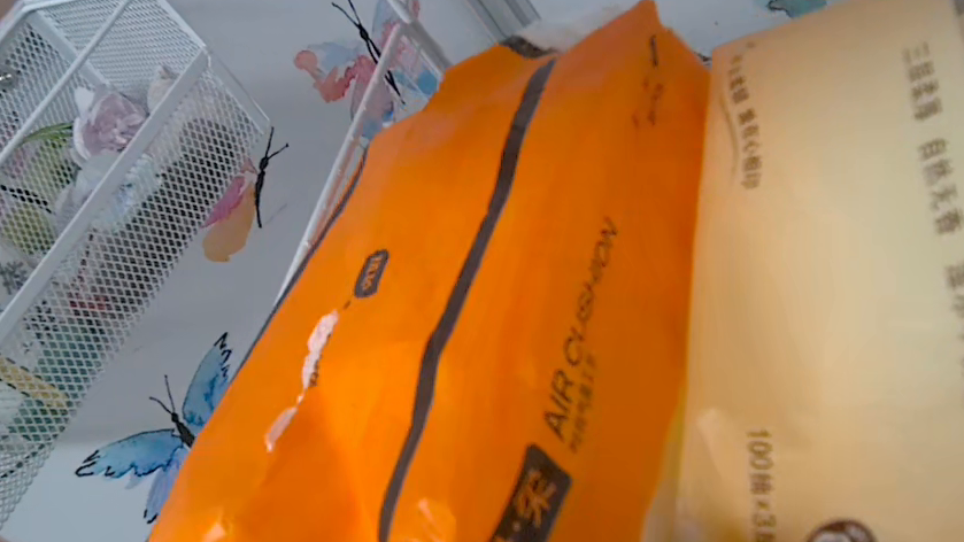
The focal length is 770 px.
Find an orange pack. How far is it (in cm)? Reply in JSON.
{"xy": [423, 479], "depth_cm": 10.8}
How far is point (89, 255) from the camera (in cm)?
37.1
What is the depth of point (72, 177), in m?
0.488
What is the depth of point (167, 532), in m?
0.129
